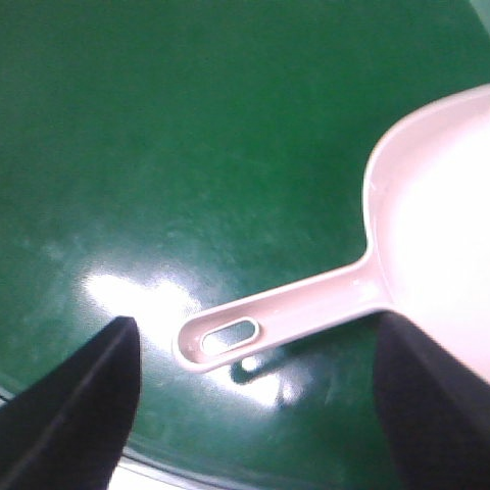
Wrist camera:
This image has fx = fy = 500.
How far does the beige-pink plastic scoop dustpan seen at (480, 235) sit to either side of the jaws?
16 cm to the right.

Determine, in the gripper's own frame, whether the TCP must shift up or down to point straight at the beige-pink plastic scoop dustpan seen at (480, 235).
Down.

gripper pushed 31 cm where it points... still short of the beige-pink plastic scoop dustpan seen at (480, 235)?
No.

